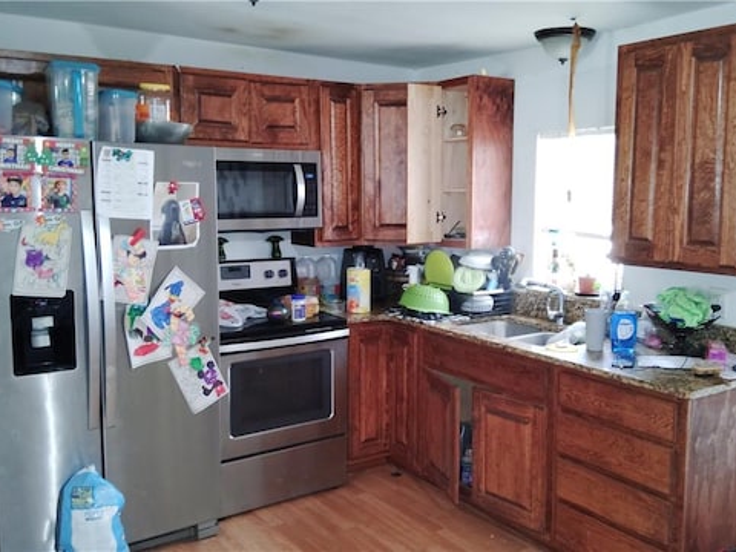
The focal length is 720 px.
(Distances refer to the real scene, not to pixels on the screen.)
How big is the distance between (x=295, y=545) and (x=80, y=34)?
2.52 m

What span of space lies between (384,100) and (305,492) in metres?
2.04

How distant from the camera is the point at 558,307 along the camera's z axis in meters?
3.51

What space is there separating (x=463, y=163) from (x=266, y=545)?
2.16 meters

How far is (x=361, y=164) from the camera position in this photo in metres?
3.86

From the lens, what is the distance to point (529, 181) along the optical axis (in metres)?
3.74

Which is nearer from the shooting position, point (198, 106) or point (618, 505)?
point (618, 505)

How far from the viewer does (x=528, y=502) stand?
3003 millimetres

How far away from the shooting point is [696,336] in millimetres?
2896

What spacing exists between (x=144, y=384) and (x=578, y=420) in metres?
1.74

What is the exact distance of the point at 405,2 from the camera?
2872 millimetres

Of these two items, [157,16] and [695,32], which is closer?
[695,32]

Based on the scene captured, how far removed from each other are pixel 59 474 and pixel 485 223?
7.49 feet

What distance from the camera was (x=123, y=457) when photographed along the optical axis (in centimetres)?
296

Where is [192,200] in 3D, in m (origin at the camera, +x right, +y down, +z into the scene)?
(-0.73, -0.32, 3.01)

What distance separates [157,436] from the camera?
304 cm

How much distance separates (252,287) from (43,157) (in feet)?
4.55

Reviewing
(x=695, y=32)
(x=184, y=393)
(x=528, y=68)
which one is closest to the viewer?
(x=695, y=32)

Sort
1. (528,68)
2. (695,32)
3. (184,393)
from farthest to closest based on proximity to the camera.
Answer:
1. (528,68)
2. (184,393)
3. (695,32)

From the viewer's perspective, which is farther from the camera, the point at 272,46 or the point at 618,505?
the point at 272,46

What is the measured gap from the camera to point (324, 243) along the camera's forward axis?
3845mm

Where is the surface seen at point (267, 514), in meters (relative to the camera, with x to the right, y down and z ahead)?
(-0.47, 1.11, 3.37)

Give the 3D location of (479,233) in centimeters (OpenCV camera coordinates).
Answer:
(58, -22, 373)
